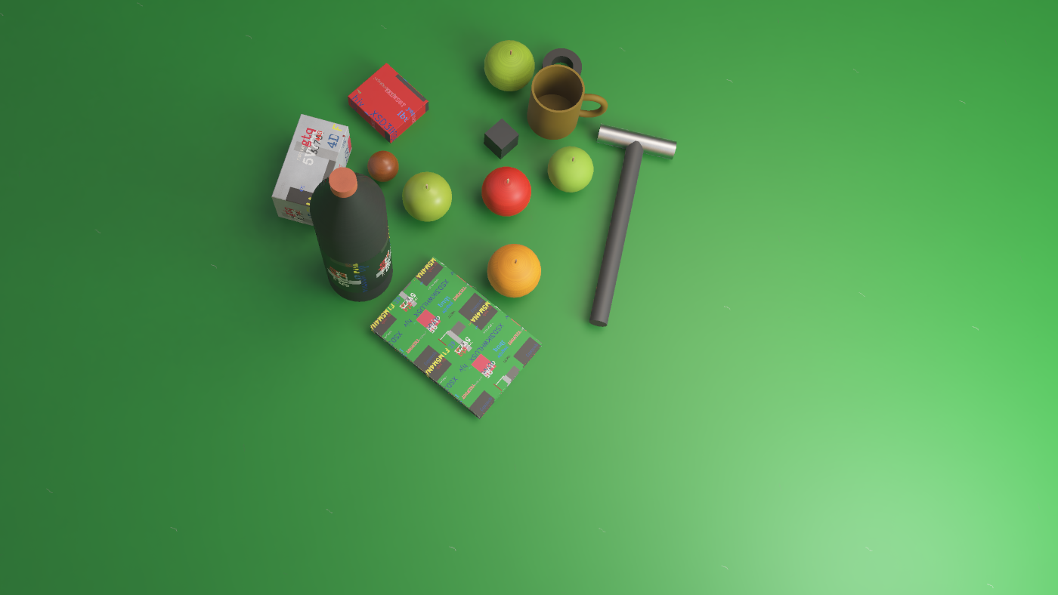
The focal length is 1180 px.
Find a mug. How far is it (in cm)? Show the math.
Pixel: (559, 96)
Edges: (540, 69), (575, 126)
Size in the image = sqrt((575 - 540)**2 + (126 - 69)**2) = 67 px
Real size ~ 9.1 cm
Distance from the camera = focal length * real size / size in the image = 1180 * 9.1 / 67 = 160.3 cm
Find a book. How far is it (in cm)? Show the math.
Pixel: (456, 337)
Edges: (401, 291), (511, 381)
Size in the image = sqrt((511 - 401)**2 + (381 - 291)**2) = 142 px
Real size ~ 19.0 cm
Distance from the camera = focal length * real size / size in the image = 1180 * 19.0 / 142 = 157.9 cm
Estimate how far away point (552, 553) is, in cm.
149.6
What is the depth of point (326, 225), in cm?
134.6
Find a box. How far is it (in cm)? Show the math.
Pixel: (388, 103)
Edges: (365, 81), (411, 124)
Size in the image = sqrt((411 - 365)**2 + (124 - 81)**2) = 63 px
Real size ~ 9.1 cm
Distance from the camera = focal length * real size / size in the image = 1180 * 9.1 / 63 = 170.4 cm
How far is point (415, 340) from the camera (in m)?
1.55
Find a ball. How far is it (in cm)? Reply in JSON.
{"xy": [382, 166], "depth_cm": 159.4}
